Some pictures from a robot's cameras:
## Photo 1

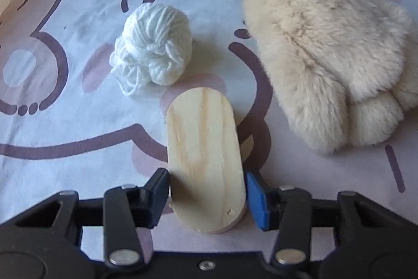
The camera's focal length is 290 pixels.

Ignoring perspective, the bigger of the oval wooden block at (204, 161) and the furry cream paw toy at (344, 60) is the furry cream paw toy.
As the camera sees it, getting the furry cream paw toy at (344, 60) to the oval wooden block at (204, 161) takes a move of 3 in left, 2 in down and 0 in back.
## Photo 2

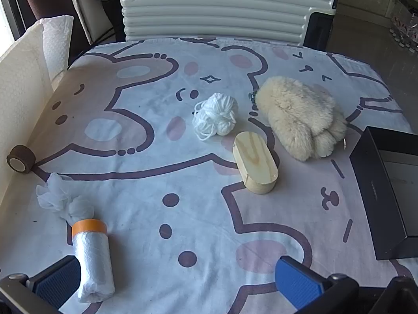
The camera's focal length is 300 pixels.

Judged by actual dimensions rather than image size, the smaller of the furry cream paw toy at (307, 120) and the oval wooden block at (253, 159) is the oval wooden block.
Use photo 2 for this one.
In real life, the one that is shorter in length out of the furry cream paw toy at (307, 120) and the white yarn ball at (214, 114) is the white yarn ball.
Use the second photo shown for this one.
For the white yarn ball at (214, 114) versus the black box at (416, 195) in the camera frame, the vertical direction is up.
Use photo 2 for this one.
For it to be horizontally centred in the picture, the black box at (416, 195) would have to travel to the left.
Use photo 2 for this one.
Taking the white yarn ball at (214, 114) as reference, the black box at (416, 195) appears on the right side in the photo.
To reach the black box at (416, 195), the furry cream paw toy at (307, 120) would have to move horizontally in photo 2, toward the right.
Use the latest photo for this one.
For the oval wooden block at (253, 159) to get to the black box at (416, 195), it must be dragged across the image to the right.
